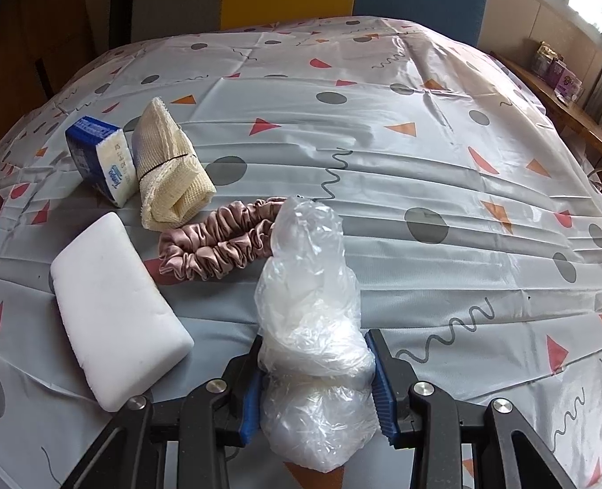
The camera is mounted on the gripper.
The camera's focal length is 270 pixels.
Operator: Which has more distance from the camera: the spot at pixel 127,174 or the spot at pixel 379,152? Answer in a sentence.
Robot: Ranking the spot at pixel 379,152 and the spot at pixel 127,174 by depth, the farther comes out as the spot at pixel 379,152.
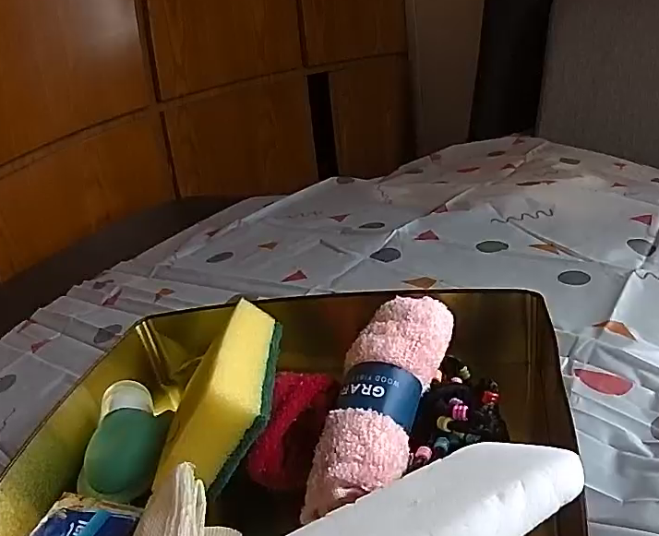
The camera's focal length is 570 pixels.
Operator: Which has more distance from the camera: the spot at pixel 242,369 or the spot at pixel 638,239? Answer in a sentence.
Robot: Ranking the spot at pixel 638,239 and the spot at pixel 242,369 by depth, the farther comes out as the spot at pixel 638,239.
